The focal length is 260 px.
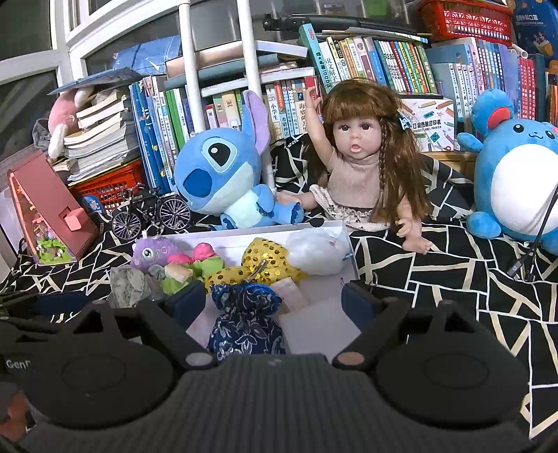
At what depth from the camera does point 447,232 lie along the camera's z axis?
0.331 meters

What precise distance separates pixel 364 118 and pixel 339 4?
49.1 cm

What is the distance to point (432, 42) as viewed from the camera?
0.375m

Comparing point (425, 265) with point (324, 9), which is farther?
point (324, 9)

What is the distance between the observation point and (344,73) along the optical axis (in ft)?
1.342

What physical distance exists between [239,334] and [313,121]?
27.8 centimetres

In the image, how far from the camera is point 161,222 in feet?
1.554

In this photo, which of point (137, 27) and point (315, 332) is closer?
point (315, 332)

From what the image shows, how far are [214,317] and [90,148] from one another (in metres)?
0.459

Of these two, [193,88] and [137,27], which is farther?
[137,27]

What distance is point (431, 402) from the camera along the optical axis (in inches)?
1.43

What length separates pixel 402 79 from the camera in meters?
0.395

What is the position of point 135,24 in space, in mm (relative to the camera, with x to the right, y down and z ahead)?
(-389, -546, 483)

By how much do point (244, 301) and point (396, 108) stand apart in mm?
295

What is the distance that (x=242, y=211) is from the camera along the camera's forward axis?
1.240 ft

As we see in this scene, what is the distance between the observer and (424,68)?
369 mm

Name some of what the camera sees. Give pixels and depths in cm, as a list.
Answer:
- blue pouch (245, 321): 19.5 cm
- tray (317, 327): 19.4 cm

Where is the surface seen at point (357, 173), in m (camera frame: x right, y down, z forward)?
(0.115, -0.067, 0.346)
